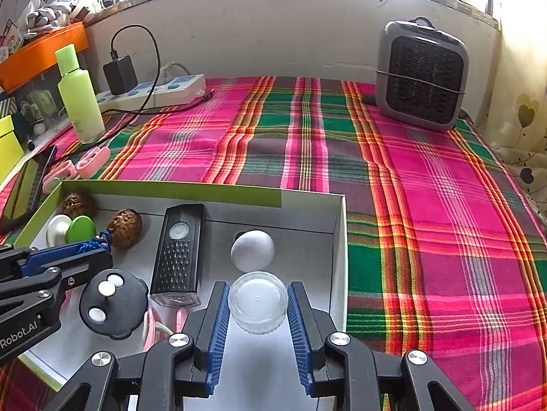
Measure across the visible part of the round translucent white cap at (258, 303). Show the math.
True span ≈ 2.9 cm
Endpoints: (258, 271), (258, 334)
Span in pixels = 334 − 271 = 63 px
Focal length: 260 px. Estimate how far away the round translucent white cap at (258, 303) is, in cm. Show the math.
Distance = focal length × true span / span in pixels = 260 × 2.9 / 63 = 12.0 cm
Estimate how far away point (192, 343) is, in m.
0.076
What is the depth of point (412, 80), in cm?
22.8
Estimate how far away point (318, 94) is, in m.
0.339
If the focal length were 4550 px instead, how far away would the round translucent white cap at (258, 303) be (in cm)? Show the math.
Distance = focal length × true span / span in pixels = 4550 × 2.9 / 63 = 209.4 cm
